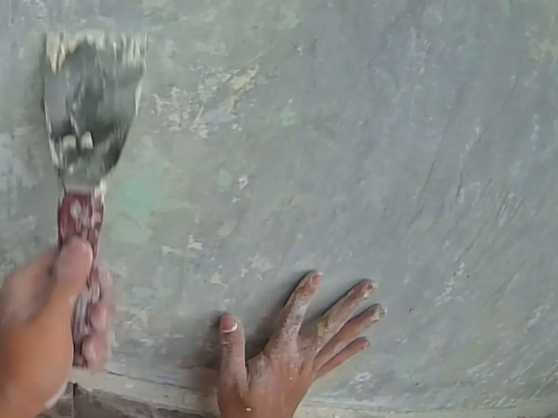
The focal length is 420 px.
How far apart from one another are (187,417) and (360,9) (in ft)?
1.27

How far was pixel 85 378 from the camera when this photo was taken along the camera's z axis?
349 millimetres

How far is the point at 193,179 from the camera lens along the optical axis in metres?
0.27

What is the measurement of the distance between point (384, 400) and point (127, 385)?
281mm

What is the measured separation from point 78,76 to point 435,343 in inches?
15.40

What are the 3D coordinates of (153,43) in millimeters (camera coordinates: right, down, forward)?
(-68, -95, 217)

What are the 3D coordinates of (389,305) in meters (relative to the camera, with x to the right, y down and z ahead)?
(0.099, 0.081, 0.348)

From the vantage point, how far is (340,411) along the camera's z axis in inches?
17.00

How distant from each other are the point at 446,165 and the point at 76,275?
251mm

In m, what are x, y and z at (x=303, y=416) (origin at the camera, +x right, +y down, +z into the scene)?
(0.040, 0.220, 0.413)

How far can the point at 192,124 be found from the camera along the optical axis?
0.25 m

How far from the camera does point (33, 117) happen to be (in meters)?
0.23

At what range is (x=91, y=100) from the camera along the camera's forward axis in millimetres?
215

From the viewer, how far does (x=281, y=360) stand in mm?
319

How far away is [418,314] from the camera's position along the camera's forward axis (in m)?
0.36

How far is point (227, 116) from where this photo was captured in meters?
0.25

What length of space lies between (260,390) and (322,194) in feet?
0.52
